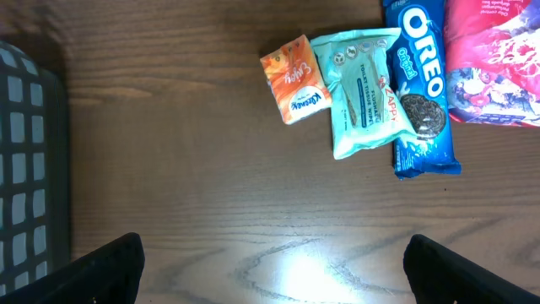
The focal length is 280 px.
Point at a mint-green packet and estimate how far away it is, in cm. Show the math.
Location: (369, 121)
Endpoints: (354, 30), (378, 146)
Span in the image = sqrt((378 - 354)**2 + (146 - 30)**2) = 118 px
Real span ~ 11.7 cm
Distance from the camera = focal length * real span / span in the image = 280 * 11.7 / 118 = 27.8 cm
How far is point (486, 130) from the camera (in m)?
0.29
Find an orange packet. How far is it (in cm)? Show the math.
Location: (300, 92)
Endpoints: (281, 46), (309, 114)
Span in the image = sqrt((309 - 281)**2 + (114 - 46)**2) = 74 px
Real span ~ 7.4 cm
Distance from the camera = focal length * real span / span in the image = 280 * 7.4 / 74 = 28.0 cm
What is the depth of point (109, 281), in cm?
8.2
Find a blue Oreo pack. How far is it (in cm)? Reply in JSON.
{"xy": [424, 150], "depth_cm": 26.5}
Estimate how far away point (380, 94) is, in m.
0.25
